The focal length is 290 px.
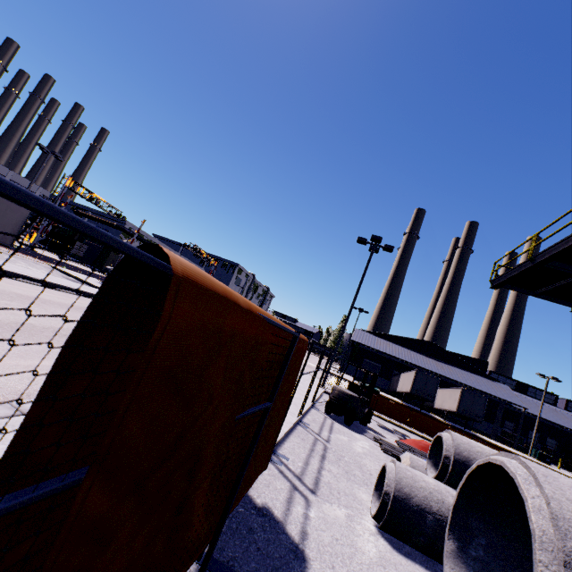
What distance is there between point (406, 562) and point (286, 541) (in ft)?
6.25

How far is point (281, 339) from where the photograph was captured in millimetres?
2348

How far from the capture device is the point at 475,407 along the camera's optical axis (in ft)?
102

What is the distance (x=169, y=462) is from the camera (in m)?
1.12

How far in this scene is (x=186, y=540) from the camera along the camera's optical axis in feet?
5.85

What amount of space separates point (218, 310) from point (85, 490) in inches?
23.9

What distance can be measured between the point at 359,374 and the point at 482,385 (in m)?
17.5

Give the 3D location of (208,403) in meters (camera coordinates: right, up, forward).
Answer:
(-0.35, -0.53, 1.30)

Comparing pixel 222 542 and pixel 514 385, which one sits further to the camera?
pixel 514 385

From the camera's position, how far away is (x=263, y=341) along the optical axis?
1.82 m

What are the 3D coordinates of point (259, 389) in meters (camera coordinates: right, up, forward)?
(-0.21, -0.80, 2.23)

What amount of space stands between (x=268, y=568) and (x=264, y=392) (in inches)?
78.6

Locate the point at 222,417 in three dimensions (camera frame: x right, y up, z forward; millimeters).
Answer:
(-350, -732, 1588)

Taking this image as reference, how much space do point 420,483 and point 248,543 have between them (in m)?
2.97

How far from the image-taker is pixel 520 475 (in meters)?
2.91

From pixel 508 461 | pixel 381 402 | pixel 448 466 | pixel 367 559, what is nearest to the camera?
pixel 508 461

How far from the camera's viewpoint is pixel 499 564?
11.8ft

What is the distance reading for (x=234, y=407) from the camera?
1.73 metres

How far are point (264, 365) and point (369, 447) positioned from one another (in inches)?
345

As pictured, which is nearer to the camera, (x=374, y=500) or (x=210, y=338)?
(x=210, y=338)

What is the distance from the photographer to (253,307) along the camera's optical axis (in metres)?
1.56

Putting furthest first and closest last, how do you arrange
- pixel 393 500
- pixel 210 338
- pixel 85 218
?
pixel 85 218 > pixel 393 500 > pixel 210 338

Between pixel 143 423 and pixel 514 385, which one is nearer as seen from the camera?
pixel 143 423
